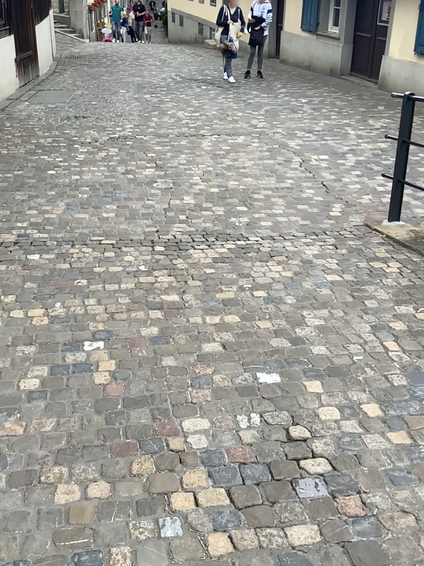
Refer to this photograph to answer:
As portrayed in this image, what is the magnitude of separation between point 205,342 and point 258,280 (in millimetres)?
867

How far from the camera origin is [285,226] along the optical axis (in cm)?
488

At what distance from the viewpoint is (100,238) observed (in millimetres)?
4468

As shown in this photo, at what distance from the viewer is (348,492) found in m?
2.08

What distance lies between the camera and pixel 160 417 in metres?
2.48

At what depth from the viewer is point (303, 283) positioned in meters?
3.79

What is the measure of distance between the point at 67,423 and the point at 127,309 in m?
1.05

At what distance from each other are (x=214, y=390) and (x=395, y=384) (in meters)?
0.78

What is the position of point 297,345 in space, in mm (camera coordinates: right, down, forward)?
(412, 302, 3060)

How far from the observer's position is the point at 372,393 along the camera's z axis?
2663 mm

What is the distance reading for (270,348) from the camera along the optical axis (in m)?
3.03

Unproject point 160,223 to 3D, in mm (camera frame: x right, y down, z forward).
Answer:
(-395, -455, 4838)

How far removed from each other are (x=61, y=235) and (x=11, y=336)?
1.55 meters

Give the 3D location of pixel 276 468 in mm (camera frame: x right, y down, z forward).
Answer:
(223, 639, 2205)

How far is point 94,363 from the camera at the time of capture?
287cm

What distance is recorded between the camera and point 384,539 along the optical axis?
1880mm
